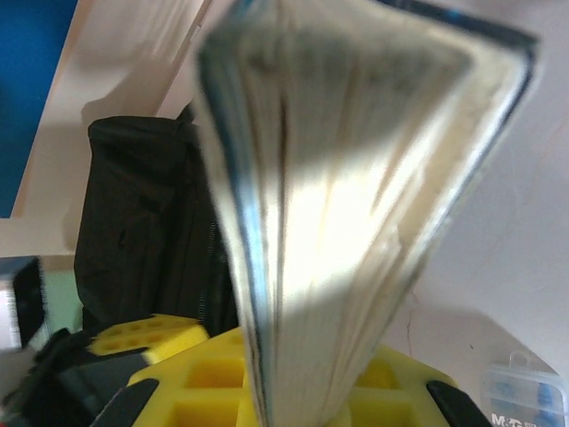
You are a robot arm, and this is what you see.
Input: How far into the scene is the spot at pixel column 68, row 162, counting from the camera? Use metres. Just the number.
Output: 0.580
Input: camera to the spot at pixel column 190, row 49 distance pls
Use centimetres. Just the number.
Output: 50.5
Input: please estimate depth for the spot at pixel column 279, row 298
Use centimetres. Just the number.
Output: 5.2
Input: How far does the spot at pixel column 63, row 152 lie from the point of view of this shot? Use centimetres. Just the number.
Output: 56.2
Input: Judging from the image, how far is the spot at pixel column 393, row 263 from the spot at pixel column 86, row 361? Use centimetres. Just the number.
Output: 20.0
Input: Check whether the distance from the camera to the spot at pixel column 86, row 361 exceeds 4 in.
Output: Yes.
